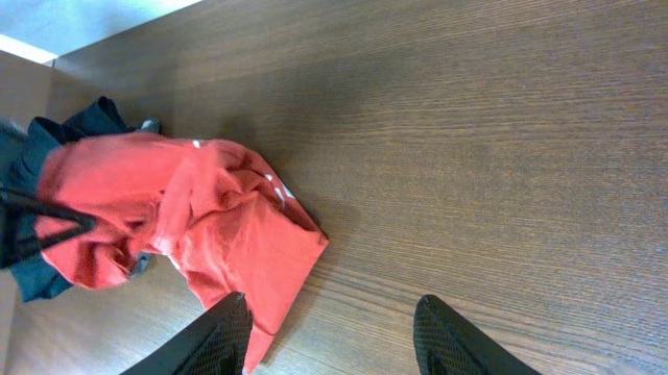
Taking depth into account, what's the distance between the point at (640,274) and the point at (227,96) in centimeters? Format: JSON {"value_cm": 49.2}
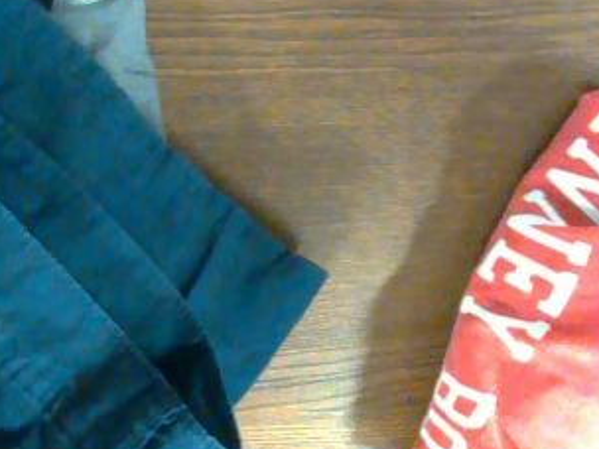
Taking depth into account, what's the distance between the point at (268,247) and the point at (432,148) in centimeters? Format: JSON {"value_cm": 9.4}
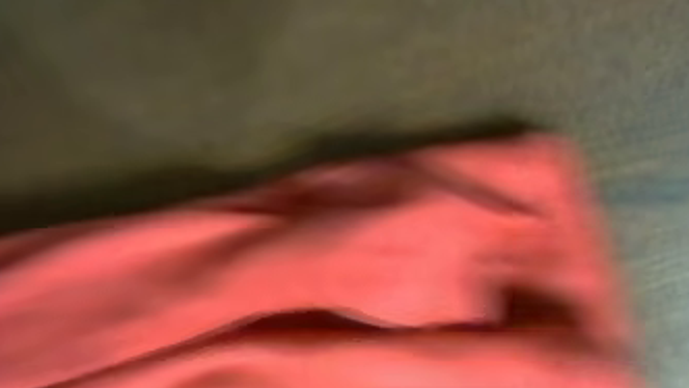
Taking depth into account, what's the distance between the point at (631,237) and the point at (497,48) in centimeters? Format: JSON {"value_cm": 8.3}
